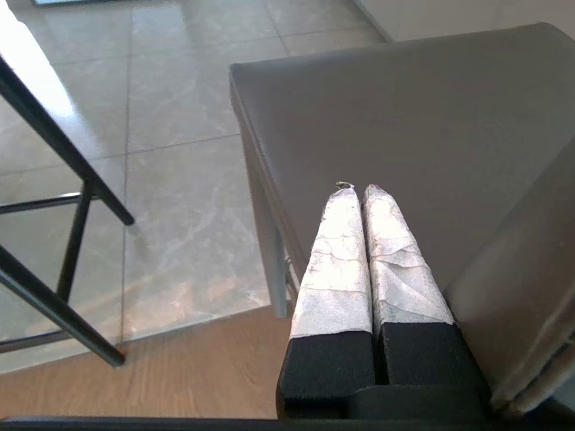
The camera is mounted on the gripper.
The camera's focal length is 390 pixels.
The estimated depth of the point at [107, 52] from the camera is 1649 millimetres.
The distance from the camera to the point at [26, 370] is 832 millimetres.
In this image, the depth of the point at [257, 136] is roughly 357 millimetres.
In this photo, of the point at [217, 191] and the point at [355, 158], the more distant one is the point at [217, 191].
Measured from the camera, the point at [102, 46] is 1686 millimetres away.
